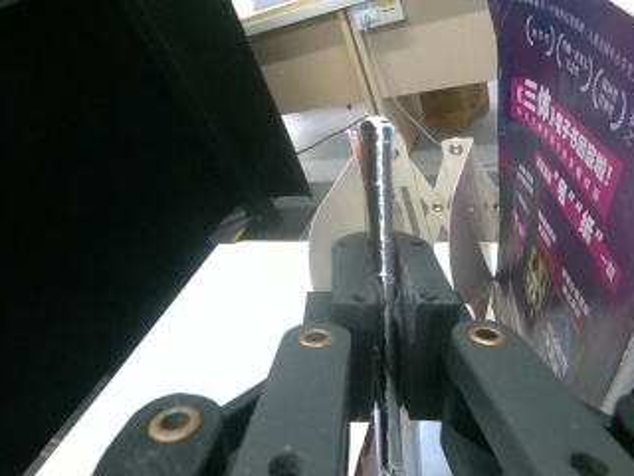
- proximity winner the purple cover seen at (591, 179) vs the surface at (268, 254): The purple cover seen at (591, 179).
- proximity winner the surface at (395, 338) vs the surface at (486, 34): The surface at (395, 338).
- proximity winner the surface at (56, 310) vs the surface at (589, 183): The surface at (589, 183).
- proximity winner the surface at (383, 195) vs the surface at (424, 151): The surface at (383, 195).
- the surface at (56, 310)–the purple cover seen at (591, 179) distance: 1.265 m.
- d(the surface at (424, 151), the surface at (383, 195)): 1.860 m.
